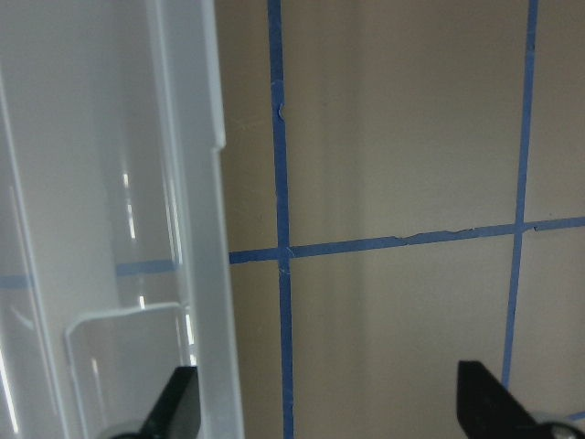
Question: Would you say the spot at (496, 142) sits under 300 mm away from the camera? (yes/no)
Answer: no

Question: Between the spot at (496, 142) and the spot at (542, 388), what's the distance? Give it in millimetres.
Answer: roughly 287 mm

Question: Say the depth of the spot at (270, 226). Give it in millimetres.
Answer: roughly 347 mm

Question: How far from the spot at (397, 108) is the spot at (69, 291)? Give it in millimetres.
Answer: roughly 295 mm

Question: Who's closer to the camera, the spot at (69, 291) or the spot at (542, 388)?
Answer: the spot at (69, 291)

